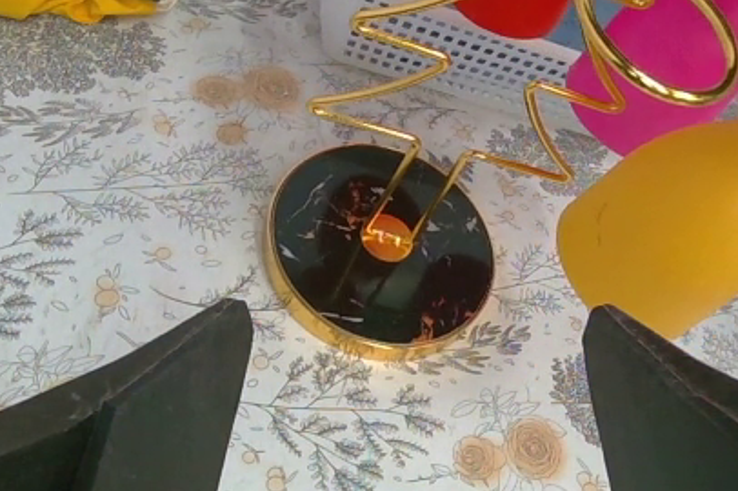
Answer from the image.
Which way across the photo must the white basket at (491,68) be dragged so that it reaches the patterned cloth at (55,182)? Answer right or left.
left
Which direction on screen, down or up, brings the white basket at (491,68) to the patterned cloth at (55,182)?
down
